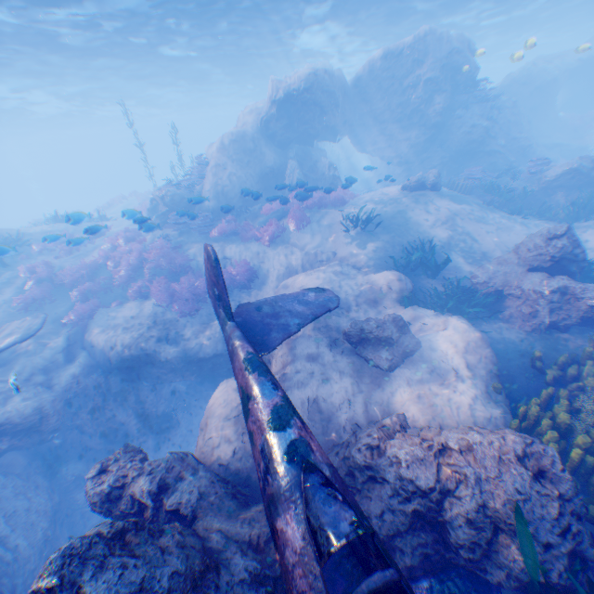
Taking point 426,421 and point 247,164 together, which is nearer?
point 426,421

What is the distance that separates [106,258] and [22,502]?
35.4 ft

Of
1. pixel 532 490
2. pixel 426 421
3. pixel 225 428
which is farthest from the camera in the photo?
pixel 225 428

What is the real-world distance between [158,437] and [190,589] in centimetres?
1268

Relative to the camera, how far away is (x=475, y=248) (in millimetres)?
11500

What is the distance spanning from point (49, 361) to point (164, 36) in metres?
22.1

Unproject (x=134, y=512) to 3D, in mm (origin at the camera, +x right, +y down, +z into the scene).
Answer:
(-2410, 3193, 4395)

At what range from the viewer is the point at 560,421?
4.91 meters

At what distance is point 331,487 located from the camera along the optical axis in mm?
3518

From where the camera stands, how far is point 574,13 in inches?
1173

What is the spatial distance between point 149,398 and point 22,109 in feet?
139

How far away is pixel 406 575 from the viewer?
389 centimetres

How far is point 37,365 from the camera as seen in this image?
1048 cm

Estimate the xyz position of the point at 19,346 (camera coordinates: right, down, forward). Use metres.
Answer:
(-11.14, 2.00, 11.95)

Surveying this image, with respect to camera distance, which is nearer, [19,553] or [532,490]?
[532,490]

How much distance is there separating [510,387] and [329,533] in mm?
5616

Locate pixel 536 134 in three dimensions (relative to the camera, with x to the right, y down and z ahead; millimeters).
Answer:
(20258, -13754, 25078)

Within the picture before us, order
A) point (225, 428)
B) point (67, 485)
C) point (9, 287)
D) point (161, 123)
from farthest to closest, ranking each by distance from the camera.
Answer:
point (161, 123), point (9, 287), point (67, 485), point (225, 428)

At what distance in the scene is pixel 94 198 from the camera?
6881cm

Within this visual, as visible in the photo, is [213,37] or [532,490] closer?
[532,490]

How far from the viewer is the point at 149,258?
1428 cm

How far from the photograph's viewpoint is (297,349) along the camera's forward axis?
23.9ft

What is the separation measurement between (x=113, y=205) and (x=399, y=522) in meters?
35.7
